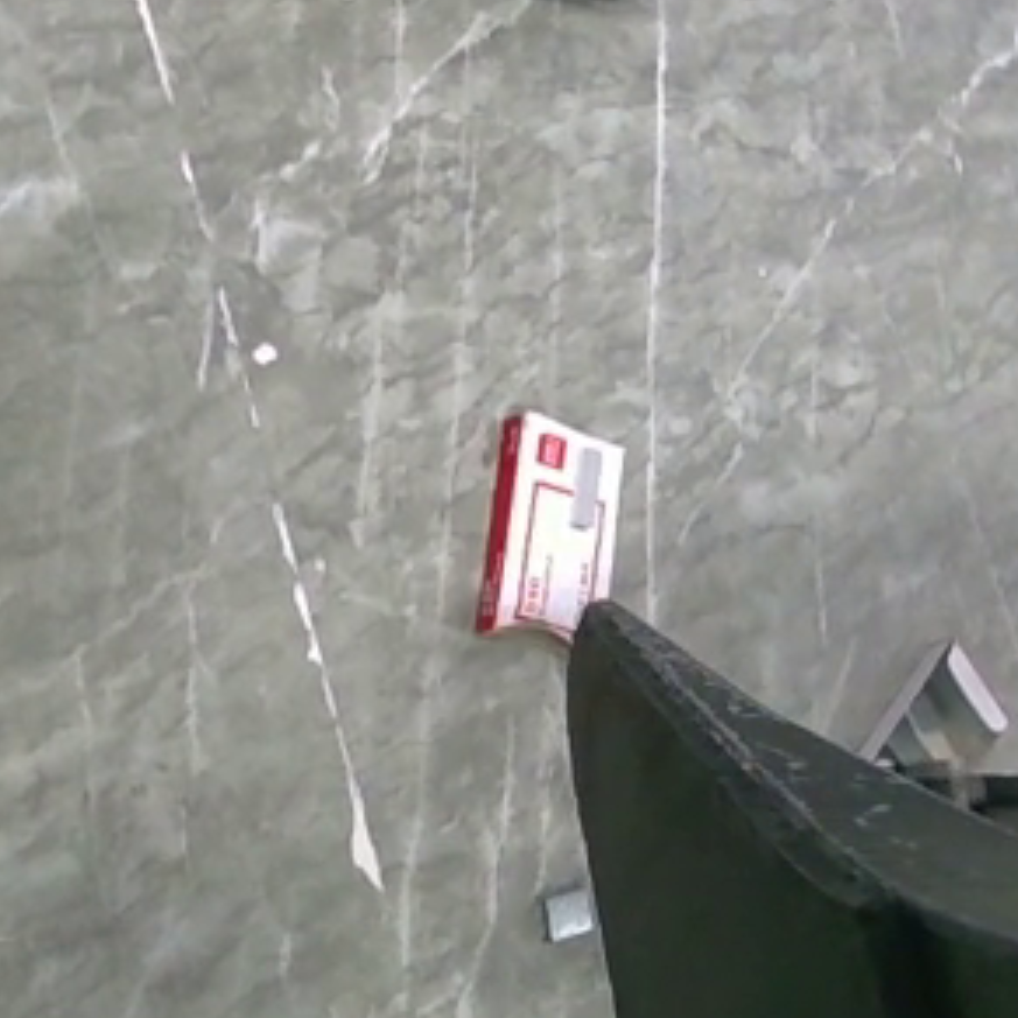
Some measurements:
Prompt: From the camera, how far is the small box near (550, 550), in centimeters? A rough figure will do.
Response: ~41 cm.

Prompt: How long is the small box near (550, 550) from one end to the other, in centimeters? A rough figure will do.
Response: ~6 cm.

